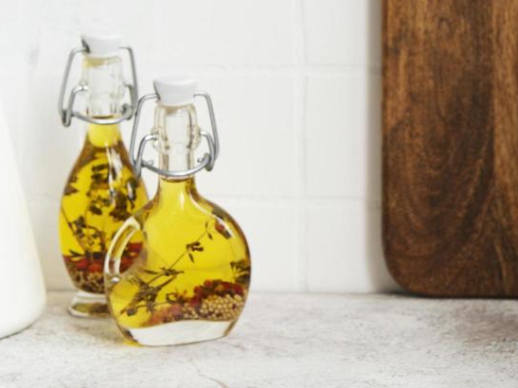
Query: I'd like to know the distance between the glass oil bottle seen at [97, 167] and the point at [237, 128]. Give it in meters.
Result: 0.100 m
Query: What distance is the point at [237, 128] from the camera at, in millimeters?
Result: 1117 mm
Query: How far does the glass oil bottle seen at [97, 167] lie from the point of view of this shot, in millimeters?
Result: 1061 mm
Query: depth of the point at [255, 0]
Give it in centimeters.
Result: 111.4 cm
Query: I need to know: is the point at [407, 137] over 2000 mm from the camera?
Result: no
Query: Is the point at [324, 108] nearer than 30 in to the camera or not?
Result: no
